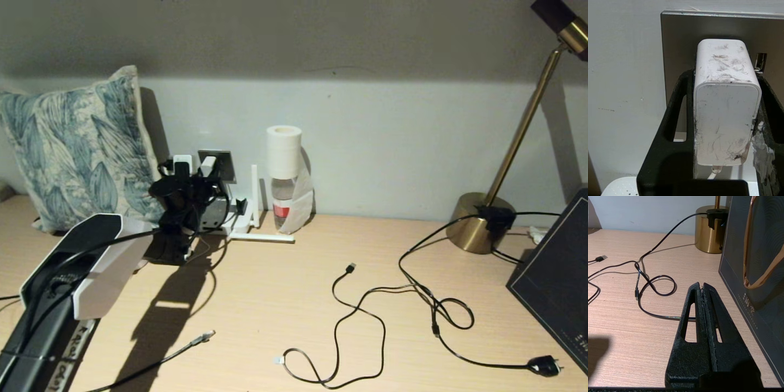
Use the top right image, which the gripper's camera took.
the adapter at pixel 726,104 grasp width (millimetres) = 30
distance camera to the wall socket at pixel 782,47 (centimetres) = 13
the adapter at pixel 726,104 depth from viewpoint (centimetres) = 10
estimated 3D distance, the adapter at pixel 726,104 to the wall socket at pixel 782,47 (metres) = 0.06
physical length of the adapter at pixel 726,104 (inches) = 3
